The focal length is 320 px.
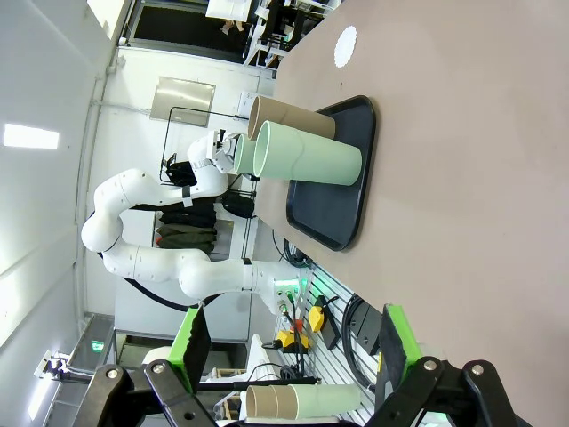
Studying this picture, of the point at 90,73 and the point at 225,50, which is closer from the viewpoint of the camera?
the point at 90,73

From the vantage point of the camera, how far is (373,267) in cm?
44.5

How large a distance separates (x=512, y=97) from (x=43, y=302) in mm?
3835

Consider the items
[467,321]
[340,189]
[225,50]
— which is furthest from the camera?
[225,50]

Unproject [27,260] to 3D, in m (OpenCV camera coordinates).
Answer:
(-2.337, 0.323, 2.245)

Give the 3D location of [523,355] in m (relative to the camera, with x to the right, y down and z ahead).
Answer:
(0.203, 0.112, 0.205)

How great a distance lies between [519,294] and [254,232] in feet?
14.821

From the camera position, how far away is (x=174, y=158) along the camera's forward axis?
13.442ft

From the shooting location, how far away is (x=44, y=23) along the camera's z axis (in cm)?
178.0

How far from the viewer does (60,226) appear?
309.0cm

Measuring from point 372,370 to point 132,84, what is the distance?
462.5 cm

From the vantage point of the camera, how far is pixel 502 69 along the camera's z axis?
24.6 cm

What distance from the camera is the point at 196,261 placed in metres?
0.952

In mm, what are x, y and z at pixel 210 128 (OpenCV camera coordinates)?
(-1045, -1339, 4297)

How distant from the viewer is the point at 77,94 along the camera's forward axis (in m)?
3.004

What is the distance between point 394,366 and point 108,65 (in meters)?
5.001

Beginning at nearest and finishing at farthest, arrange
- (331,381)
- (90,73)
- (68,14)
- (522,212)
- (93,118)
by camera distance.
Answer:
(522,212)
(331,381)
(68,14)
(90,73)
(93,118)

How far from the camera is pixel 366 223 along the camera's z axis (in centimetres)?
47.6

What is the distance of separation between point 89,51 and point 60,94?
2.818 ft

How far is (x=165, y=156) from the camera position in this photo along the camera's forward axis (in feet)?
13.658

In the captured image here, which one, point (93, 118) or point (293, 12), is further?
point (93, 118)

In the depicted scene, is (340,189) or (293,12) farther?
(293,12)

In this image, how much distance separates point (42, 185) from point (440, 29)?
3392mm
